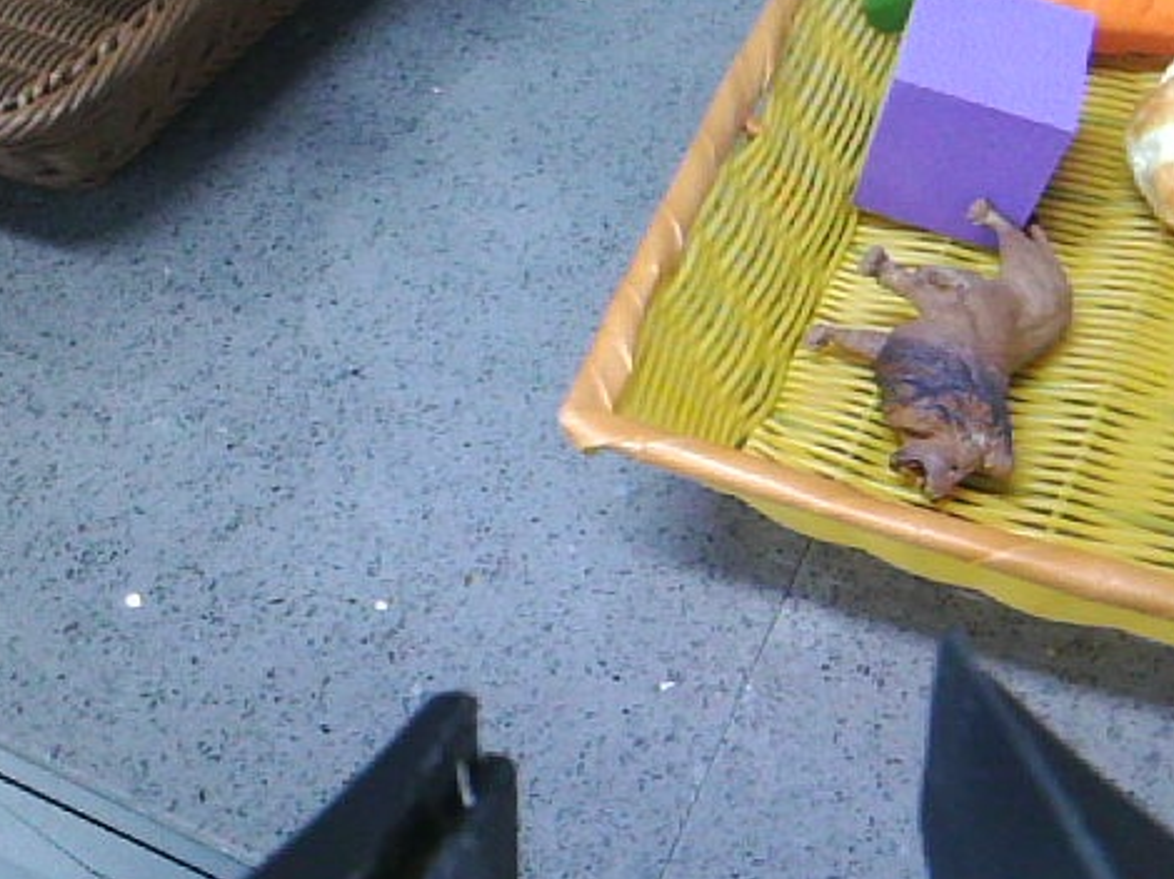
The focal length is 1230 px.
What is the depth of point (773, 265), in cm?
39.7
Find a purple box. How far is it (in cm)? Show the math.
Pixel: (990, 71)
Edges: (891, 84), (1069, 141)
Size in the image = sqrt((1069 - 891)^2 + (141 - 84)^2) = 187 px
Real size ≈ 5.9 cm
Distance = focal length * real size / size in the image = 1230 * 5.9 / 187 = 38.8 cm
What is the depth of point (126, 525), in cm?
38.0
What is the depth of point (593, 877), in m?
0.316
